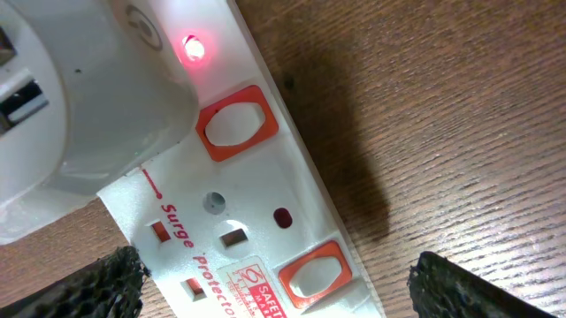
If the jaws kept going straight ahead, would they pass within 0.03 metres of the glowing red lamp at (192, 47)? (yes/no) no
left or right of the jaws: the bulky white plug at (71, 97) left
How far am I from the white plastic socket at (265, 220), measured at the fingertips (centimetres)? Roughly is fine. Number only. 2
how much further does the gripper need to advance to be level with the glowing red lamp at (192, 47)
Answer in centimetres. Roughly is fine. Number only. 1
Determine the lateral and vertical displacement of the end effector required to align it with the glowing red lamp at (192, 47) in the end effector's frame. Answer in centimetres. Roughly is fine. 2 left; 7 up
